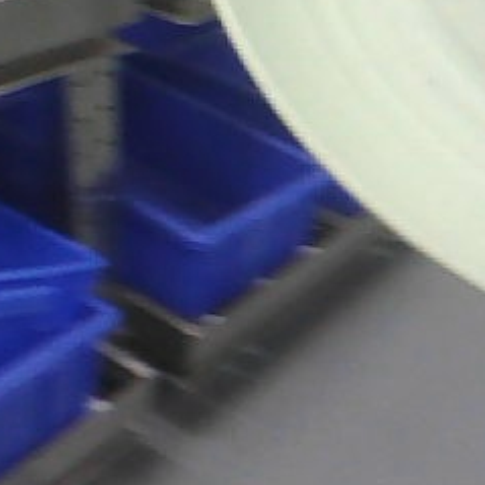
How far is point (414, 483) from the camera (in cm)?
145.0
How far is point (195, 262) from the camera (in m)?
1.478
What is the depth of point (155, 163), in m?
1.833
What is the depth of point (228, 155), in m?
1.706
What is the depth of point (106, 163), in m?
1.883
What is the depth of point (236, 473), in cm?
147.9
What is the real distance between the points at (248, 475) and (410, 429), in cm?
28.7
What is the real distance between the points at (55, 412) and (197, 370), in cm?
51.8
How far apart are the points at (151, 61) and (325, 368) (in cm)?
68.3
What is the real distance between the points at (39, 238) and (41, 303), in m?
0.101
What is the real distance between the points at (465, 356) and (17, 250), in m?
0.935
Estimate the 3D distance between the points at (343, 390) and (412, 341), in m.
0.230
